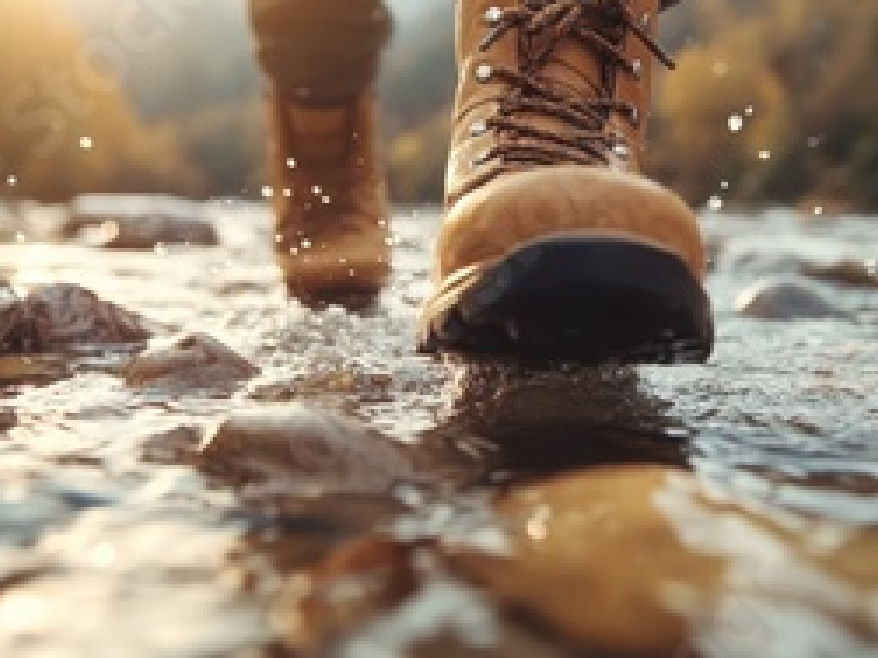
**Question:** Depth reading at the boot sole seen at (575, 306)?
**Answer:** 58.5cm.

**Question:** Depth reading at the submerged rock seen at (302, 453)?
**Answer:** 50.5cm.

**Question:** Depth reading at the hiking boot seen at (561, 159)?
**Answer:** 71.3cm.

